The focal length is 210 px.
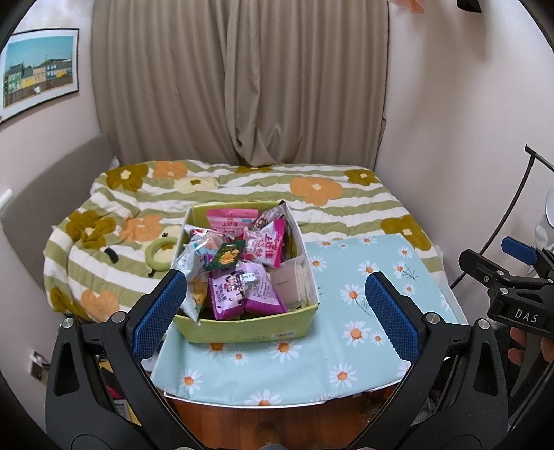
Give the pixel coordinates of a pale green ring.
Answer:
(161, 251)

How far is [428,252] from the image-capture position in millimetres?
807

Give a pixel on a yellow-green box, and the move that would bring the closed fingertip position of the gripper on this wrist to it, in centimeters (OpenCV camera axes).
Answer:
[242, 332], offset (-5.8, 17.3, 19.6)

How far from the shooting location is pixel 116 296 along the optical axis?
624 millimetres

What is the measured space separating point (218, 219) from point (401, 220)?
0.943 m

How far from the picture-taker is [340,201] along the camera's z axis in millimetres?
1128

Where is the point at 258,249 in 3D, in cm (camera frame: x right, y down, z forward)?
(-3.6, 7.3, 42.6)

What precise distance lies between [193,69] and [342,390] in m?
1.729

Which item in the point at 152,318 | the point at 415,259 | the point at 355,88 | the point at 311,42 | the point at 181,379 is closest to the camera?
the point at 152,318

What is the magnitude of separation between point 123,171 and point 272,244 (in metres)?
1.175

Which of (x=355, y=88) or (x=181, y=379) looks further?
(x=355, y=88)

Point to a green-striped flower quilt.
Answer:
(242,187)

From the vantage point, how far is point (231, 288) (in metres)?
0.329

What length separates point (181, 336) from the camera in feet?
1.156

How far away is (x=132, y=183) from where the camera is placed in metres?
1.045

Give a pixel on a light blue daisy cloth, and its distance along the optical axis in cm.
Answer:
(346, 332), 39.3 cm

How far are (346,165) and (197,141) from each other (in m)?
1.171

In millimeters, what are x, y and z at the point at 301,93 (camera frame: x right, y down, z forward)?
(181, -859, 1353)

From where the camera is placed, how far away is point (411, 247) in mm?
599

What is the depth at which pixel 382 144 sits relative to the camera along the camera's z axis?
1485 mm

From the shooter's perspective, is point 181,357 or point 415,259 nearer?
point 181,357
